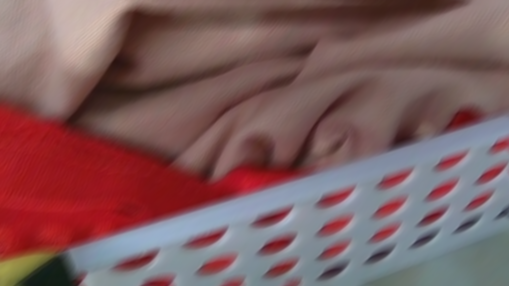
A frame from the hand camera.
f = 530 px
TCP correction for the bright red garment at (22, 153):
62 mm left; 13 mm up
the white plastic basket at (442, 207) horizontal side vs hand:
right
